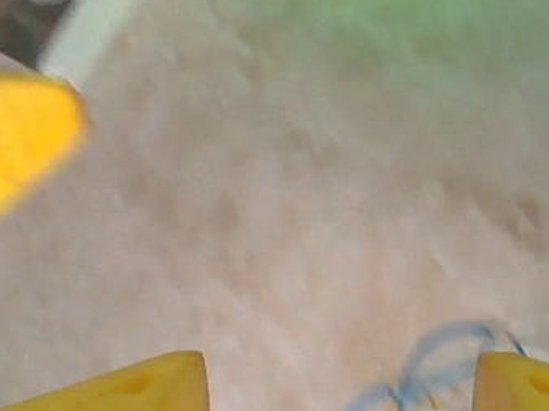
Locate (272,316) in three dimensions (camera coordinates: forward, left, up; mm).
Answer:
(315, 0, -52)

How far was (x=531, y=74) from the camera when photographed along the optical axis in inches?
10.69

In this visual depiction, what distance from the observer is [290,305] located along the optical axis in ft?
1.019

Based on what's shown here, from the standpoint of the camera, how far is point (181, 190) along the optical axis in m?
0.382

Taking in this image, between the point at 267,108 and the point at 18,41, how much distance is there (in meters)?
0.226

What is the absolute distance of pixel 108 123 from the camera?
448 mm

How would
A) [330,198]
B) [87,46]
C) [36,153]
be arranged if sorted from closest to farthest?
1. [36,153]
2. [330,198]
3. [87,46]

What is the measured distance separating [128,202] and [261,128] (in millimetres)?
102

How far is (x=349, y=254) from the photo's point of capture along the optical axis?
30.0 cm

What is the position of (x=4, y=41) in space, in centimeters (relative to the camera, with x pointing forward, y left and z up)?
(49.2, 20.2, 12.3)

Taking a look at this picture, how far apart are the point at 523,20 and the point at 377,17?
0.082 meters

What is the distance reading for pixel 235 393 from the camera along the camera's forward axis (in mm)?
314

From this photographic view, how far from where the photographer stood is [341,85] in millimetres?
336

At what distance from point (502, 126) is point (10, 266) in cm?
34.2

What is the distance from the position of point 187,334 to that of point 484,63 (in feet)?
0.658

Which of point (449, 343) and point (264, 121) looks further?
point (264, 121)

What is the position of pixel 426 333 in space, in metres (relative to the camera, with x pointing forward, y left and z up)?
(0.266, -0.063, -0.052)

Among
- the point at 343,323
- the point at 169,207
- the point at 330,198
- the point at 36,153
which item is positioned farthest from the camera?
the point at 169,207

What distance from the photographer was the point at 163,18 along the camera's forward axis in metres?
0.452

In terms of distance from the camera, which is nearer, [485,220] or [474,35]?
[485,220]

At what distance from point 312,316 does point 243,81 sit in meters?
0.152

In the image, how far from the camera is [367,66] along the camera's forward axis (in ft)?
1.079

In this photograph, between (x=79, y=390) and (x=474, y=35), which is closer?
(x=79, y=390)
